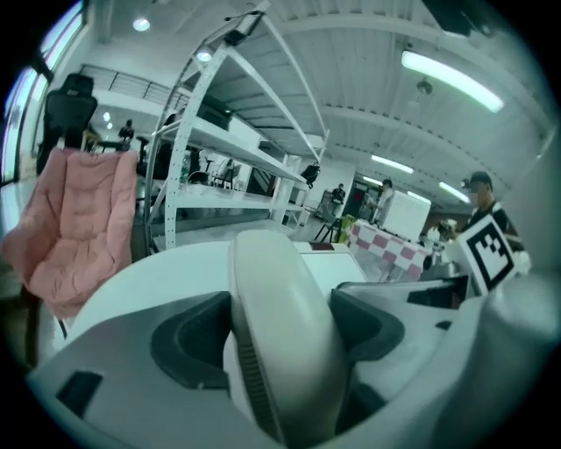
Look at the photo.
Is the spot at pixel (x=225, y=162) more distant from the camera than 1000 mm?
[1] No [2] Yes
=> [2]
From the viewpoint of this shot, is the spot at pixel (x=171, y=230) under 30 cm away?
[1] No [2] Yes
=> [1]
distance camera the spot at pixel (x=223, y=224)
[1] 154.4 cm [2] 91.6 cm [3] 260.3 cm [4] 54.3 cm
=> [1]
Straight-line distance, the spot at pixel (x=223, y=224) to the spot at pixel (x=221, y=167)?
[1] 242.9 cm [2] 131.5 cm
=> [2]
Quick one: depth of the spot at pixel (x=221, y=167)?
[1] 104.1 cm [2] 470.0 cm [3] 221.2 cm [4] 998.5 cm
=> [3]
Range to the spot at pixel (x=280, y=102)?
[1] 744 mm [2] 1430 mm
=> [1]
